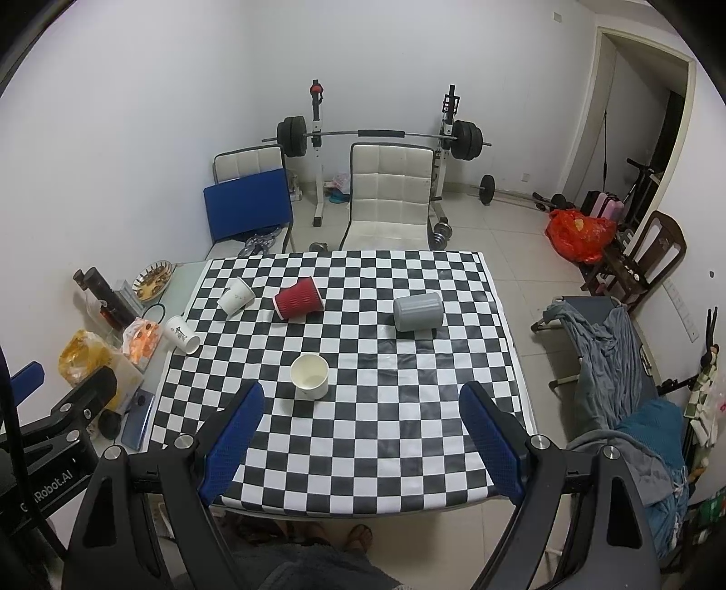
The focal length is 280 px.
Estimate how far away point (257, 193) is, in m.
1.303
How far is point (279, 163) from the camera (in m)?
1.289
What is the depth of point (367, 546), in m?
0.860
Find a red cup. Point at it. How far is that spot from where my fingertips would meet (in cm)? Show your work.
Where the fingertips would meet: pixel (363, 385), depth ~ 12.9 cm
Red cup: pixel (299, 299), depth ~ 65.4 cm
Ahead = object depth - fingertip depth = 65.4 - 12.9 = 52.5 cm
Right of the fingertips ~ -14.8 cm
Down from the fingertips ~ -5.8 cm
Distance = sqrt(ahead**2 + right**2 + down**2) = sqrt(52.5**2 + (-14.8)**2 + (-5.8)**2) = 54.9 cm
